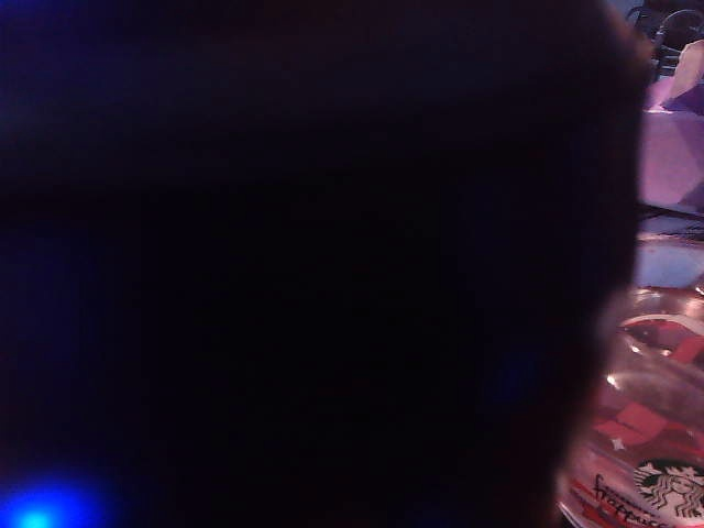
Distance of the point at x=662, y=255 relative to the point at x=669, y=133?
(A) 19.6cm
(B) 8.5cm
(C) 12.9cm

B

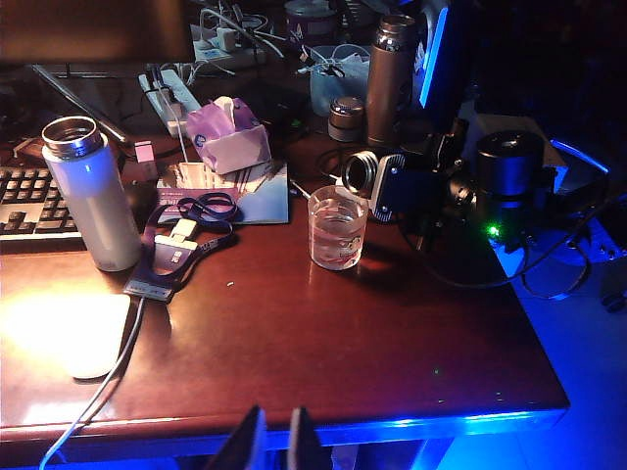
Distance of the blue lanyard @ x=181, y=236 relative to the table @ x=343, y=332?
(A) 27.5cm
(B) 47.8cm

A

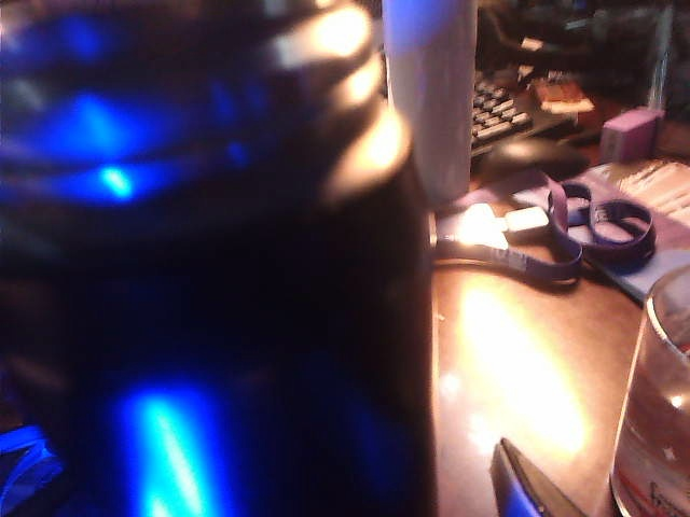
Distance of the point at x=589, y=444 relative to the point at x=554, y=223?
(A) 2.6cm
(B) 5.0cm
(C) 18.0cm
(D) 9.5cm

C

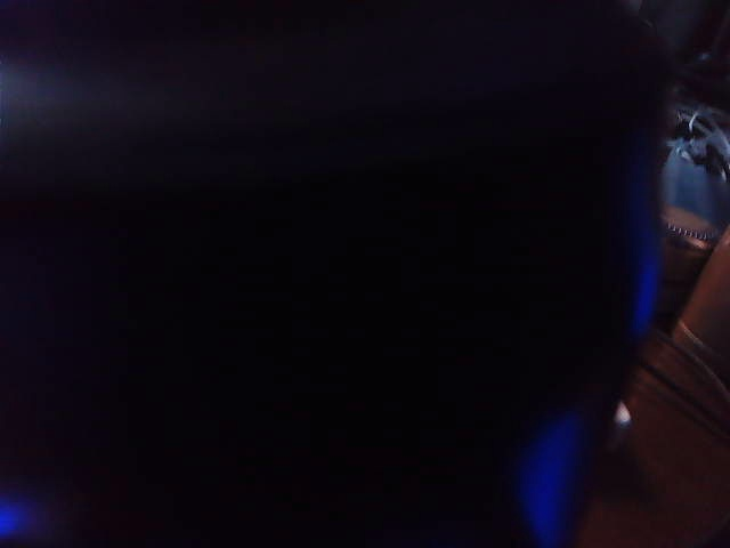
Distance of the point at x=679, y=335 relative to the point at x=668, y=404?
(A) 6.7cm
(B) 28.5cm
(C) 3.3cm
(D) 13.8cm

A

